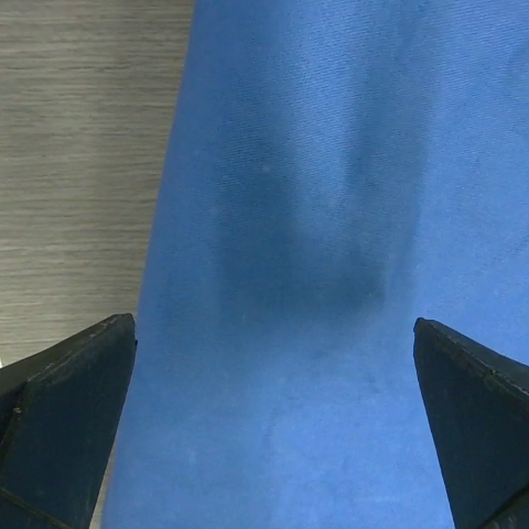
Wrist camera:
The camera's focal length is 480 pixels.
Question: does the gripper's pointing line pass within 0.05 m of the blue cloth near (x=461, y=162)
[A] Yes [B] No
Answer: [B]

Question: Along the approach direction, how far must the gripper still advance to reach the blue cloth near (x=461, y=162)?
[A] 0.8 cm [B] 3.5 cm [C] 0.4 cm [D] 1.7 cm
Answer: [B]

